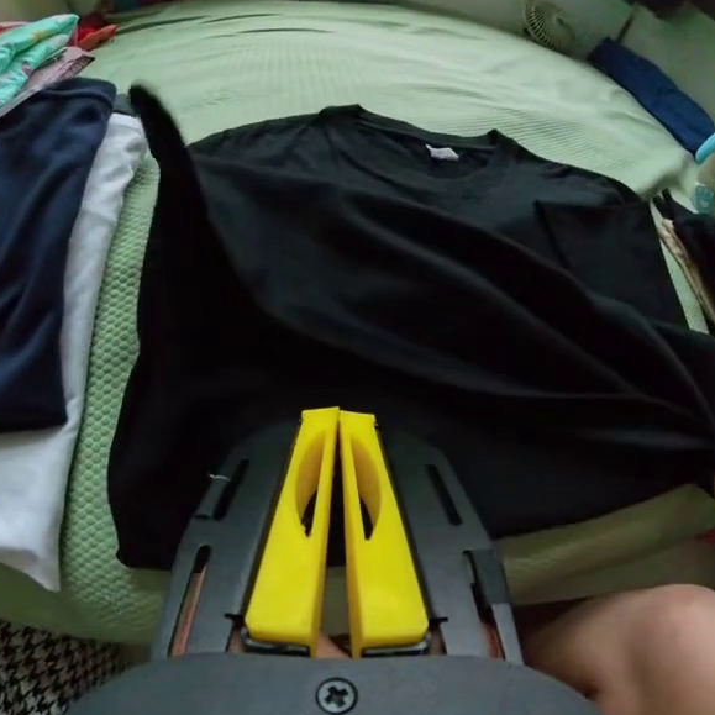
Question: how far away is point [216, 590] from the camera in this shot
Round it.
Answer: The camera is 6 centimetres from point [216, 590].

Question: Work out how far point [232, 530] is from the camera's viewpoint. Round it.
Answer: Maybe 7 centimetres.

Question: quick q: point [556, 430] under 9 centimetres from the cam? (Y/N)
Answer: N

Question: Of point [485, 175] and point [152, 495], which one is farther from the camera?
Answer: Probably point [485, 175].

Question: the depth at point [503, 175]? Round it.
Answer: About 33 centimetres.

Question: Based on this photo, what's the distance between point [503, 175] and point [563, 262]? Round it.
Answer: My estimate is 12 centimetres.

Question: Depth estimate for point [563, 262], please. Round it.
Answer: Maybe 29 centimetres.

